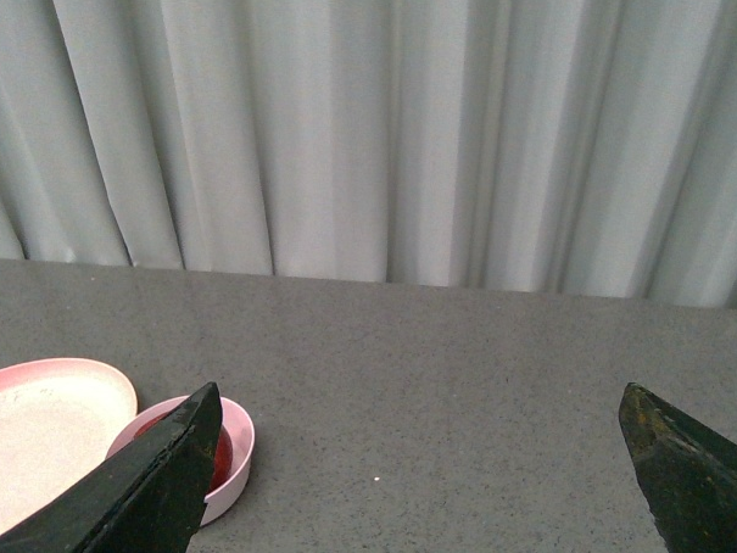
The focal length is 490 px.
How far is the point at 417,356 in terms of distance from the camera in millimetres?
571

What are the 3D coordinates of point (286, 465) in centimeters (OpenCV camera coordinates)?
(-7.4, 17.1, 43.4)

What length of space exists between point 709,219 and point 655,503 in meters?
0.697

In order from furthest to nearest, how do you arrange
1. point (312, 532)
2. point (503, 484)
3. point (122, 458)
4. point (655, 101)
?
point (655, 101), point (503, 484), point (312, 532), point (122, 458)

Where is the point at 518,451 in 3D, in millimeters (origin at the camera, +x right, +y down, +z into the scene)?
(139, 163, 445)

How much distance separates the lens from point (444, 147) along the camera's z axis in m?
0.628

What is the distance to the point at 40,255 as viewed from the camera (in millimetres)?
789

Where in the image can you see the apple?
(219, 456)

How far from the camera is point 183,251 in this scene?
0.761m

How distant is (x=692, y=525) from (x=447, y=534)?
338 mm

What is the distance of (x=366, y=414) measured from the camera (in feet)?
1.602

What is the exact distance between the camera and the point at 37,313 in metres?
0.659

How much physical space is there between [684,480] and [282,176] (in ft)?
2.089

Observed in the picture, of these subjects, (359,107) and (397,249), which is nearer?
(359,107)

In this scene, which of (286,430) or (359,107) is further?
(359,107)

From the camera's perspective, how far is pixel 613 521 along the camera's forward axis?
383mm

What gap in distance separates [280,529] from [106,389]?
10.17 inches

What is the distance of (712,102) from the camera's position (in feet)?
1.945
